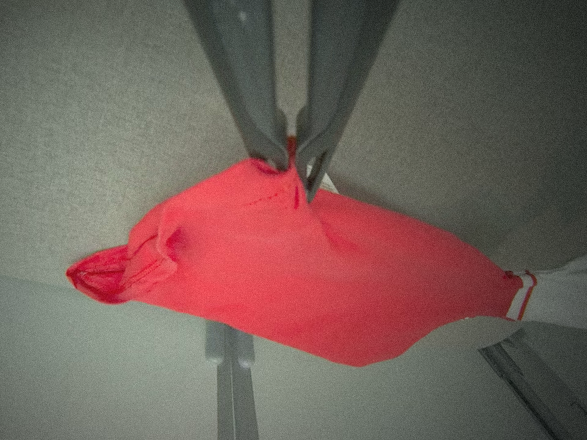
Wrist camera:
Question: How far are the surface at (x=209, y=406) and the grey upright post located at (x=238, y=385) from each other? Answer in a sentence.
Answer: The direct distance between the surface at (x=209, y=406) and the grey upright post located at (x=238, y=385) works out to 7.6 cm.

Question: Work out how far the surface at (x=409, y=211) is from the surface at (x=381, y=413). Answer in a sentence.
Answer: Measured point to point, the surface at (x=409, y=211) and the surface at (x=381, y=413) are 61.1 cm apart.

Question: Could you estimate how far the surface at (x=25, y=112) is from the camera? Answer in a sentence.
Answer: The camera sees the surface at (x=25, y=112) at a depth of 21.2 cm.

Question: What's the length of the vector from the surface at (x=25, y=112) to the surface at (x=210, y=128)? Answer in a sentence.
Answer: A straight line from the surface at (x=25, y=112) to the surface at (x=210, y=128) would be 12.6 cm long.

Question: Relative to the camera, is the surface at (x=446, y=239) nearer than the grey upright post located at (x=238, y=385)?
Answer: yes

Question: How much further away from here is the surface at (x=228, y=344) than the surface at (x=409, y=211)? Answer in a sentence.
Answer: The range offset of the surface at (x=228, y=344) beyond the surface at (x=409, y=211) is 34.6 cm.

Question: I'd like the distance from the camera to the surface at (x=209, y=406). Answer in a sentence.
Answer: The surface at (x=209, y=406) lies at roughly 54.0 cm from the camera.

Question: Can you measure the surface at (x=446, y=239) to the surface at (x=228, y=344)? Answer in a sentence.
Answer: In the real scene, the surface at (x=446, y=239) and the surface at (x=228, y=344) are separated by 56.9 cm, point to point.

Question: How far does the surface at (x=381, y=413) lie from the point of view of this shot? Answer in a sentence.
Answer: The image puts the surface at (x=381, y=413) at a depth of 70.2 cm.

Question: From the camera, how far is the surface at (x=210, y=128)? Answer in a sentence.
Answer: The distance from the camera to the surface at (x=210, y=128) comes out to 23.9 cm.

